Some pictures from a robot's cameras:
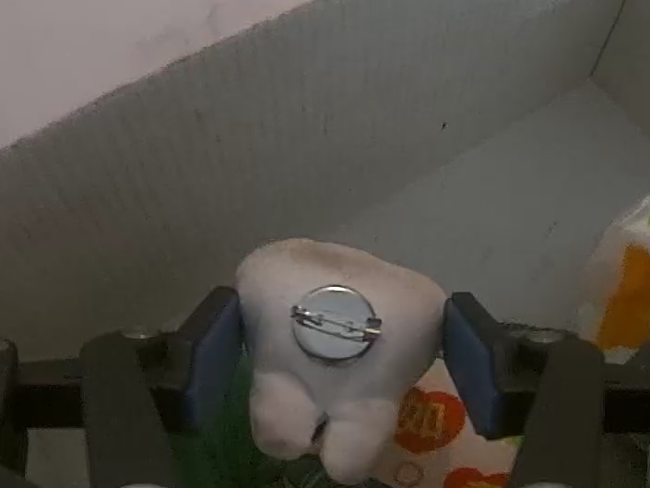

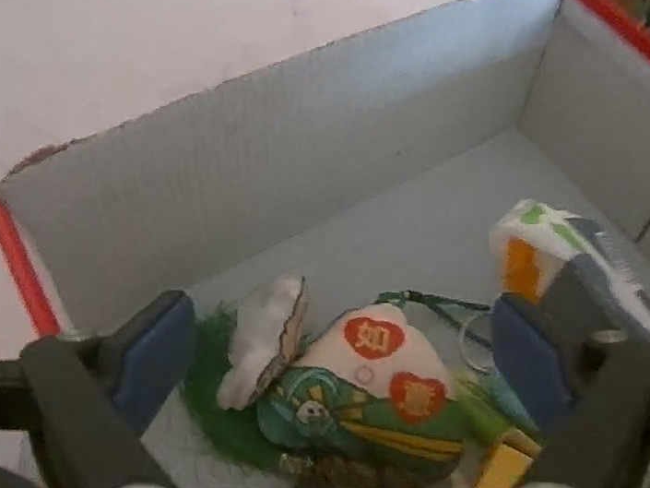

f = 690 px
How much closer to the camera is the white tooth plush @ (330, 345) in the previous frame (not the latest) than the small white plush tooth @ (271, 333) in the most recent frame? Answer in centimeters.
10.8cm.

